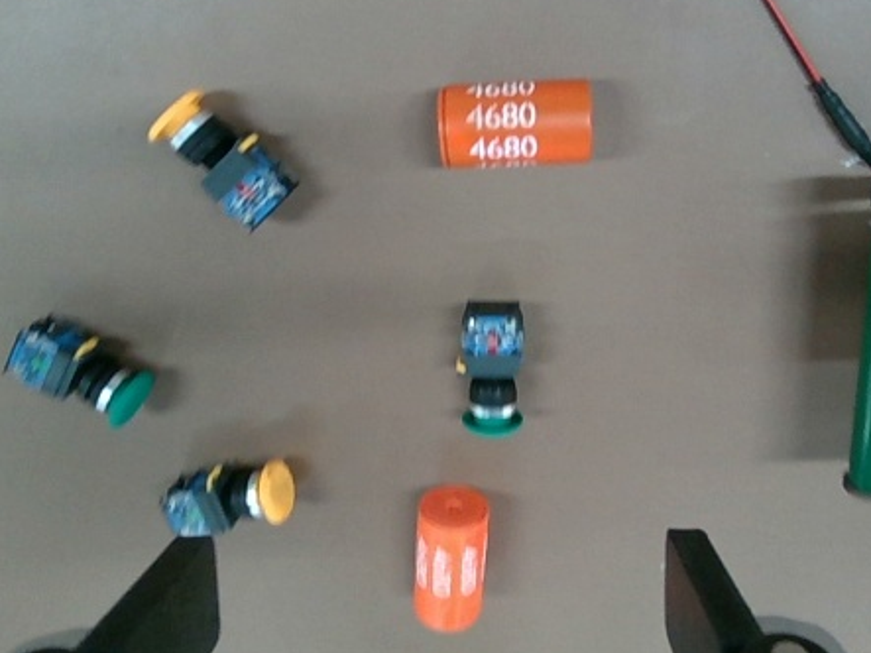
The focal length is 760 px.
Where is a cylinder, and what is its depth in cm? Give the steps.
Location: (451, 559)
Edges: (447, 632), (454, 485)
Size in the image = √((454 - 447)² + (632 - 485)²) = 147 px
Physical size ≈ 9.4 cm
Distance from the camera = focal length × physical size / size in the image = 760 × 9.4 / 147 = 48.6 cm
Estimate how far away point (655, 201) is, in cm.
44.7
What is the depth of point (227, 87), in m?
0.433
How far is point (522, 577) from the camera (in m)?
0.535
